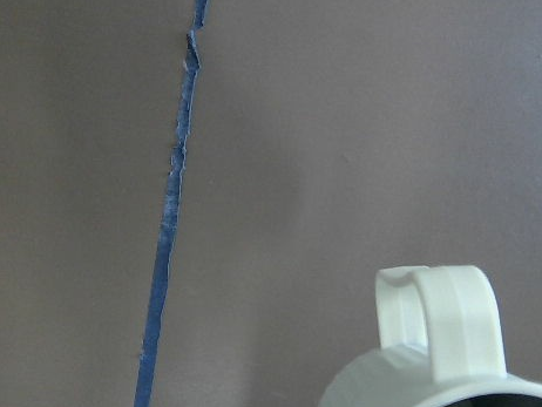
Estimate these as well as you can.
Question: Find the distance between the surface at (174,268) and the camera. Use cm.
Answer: That's 35.1cm.

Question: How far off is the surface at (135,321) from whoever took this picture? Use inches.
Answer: Roughly 13.9in from the viewpoint.

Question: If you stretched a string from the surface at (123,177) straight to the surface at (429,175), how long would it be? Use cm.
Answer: Just about 20.3cm.

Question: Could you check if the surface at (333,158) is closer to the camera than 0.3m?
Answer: no

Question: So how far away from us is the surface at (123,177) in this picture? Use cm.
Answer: Somewhere near 33.2cm.

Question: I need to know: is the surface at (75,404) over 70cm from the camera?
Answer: no

